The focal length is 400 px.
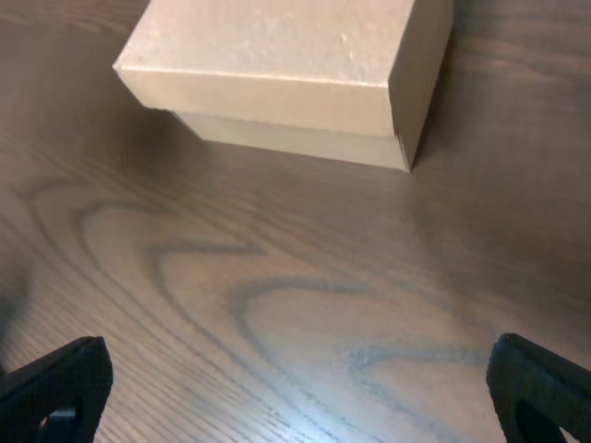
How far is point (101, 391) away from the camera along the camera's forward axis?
0.308 ft

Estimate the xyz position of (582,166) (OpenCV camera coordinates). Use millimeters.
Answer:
(178, -34, 245)

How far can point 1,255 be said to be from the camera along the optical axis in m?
0.42

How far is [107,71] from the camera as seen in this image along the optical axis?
459 mm

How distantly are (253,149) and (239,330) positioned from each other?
0.15m

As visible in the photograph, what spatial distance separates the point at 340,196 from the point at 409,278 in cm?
7.9

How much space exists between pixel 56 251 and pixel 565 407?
42.7 centimetres

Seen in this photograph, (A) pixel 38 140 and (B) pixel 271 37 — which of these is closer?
(B) pixel 271 37

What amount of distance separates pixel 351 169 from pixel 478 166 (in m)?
0.09

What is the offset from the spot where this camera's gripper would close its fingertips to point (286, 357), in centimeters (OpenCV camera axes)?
(-0.6, 5.8, 17.7)

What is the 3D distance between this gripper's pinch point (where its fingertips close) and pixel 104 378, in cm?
4.6

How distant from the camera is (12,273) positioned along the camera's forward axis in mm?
402

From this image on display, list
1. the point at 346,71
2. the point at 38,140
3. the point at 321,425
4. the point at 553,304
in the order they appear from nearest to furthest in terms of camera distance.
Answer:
the point at 346,71, the point at 553,304, the point at 321,425, the point at 38,140

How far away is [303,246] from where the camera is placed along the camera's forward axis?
0.29 m

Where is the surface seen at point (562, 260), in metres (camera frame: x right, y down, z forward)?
(0.156, 0.023, 0.232)

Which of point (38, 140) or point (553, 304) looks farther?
point (38, 140)

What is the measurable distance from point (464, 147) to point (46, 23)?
23.01 inches

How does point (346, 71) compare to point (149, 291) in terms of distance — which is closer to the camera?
point (346, 71)

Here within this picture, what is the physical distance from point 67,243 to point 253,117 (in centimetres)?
24.9

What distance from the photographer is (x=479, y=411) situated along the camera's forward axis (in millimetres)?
222

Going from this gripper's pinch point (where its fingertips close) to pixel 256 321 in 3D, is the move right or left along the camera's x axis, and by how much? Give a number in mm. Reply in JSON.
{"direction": "left", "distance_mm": 28}

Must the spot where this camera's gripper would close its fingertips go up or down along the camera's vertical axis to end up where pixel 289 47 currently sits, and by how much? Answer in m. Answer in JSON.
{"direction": "up", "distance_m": 0.132}

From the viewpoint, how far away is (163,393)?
0.973 feet

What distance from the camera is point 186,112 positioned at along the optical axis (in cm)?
28.7

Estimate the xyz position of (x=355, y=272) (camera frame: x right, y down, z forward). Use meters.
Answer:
(0.041, 0.035, 0.275)

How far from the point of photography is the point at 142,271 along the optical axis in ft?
1.12

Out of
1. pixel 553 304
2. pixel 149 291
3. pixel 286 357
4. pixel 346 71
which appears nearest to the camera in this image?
pixel 346 71
